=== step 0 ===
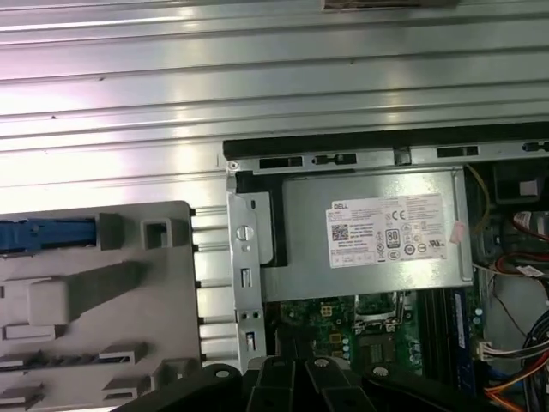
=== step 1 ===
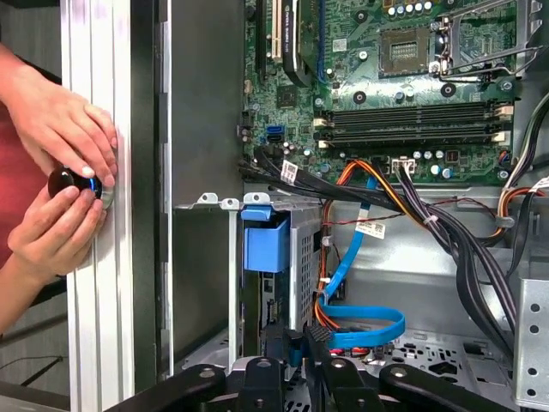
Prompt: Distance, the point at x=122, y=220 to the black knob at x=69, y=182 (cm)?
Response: 7.8 cm

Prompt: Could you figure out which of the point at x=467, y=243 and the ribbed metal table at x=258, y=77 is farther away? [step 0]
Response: Looks like the ribbed metal table at x=258, y=77.

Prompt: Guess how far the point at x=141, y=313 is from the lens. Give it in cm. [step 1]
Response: About 22.2 cm.

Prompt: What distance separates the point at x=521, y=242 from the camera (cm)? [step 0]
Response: Roughly 31.9 cm.

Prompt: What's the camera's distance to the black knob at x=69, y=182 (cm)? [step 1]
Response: The black knob at x=69, y=182 sits about 41.3 cm away.

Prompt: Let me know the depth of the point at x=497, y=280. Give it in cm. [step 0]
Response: Approximately 37.2 cm.

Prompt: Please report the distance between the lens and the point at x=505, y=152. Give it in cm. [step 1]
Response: Approximately 27.2 cm.

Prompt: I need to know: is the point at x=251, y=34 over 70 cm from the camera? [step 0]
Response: No.

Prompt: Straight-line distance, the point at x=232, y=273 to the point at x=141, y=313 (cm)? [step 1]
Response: Close to 6.7 cm.

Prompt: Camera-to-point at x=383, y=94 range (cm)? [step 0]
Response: Depth: 38.6 cm.

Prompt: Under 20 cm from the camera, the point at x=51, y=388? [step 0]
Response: No.

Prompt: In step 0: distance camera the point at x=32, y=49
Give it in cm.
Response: Depth: 38.0 cm.

